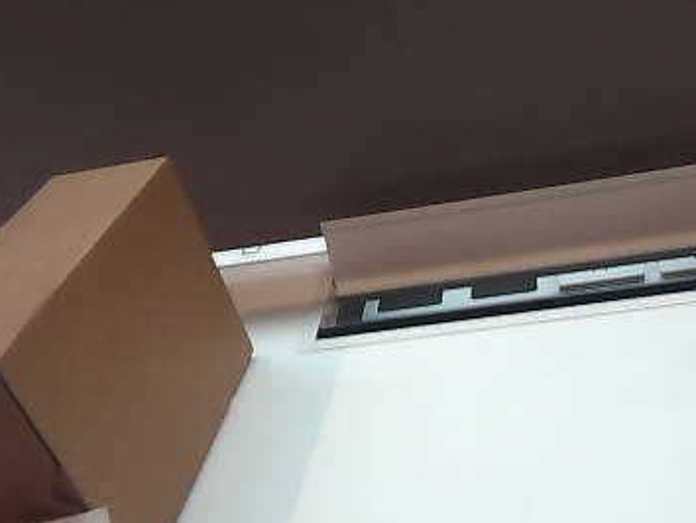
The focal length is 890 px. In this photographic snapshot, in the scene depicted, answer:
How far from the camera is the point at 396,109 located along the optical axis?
0.74 m

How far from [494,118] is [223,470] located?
13.94 inches

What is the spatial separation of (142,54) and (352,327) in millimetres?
276

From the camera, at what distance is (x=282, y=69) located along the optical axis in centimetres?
74.1

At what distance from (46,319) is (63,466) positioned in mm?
78

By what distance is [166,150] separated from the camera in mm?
799

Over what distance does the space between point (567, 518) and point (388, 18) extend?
0.41 meters

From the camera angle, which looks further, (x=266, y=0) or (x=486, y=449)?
(x=266, y=0)

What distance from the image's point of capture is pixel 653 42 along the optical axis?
68.3 centimetres

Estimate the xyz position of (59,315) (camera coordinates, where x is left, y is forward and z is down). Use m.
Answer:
(0.153, 0.498, 0.030)

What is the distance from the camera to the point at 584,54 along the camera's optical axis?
2.283 feet

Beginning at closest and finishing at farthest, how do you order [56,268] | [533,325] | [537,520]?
[537,520] < [56,268] < [533,325]

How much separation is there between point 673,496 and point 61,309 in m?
0.35

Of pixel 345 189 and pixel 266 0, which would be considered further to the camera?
pixel 345 189

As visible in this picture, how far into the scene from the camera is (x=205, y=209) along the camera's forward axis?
2.708 ft

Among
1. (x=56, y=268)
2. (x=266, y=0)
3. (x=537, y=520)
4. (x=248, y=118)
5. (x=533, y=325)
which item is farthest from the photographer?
(x=248, y=118)

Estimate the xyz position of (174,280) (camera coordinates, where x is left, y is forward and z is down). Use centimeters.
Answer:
(11.7, 62.0, 1.3)

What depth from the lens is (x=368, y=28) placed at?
71.2 cm

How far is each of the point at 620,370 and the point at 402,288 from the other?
0.743ft

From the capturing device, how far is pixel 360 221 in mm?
771

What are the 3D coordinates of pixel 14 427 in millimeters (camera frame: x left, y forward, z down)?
(167, 468, 84)

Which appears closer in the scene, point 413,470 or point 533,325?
point 413,470

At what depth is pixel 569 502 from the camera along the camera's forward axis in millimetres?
502
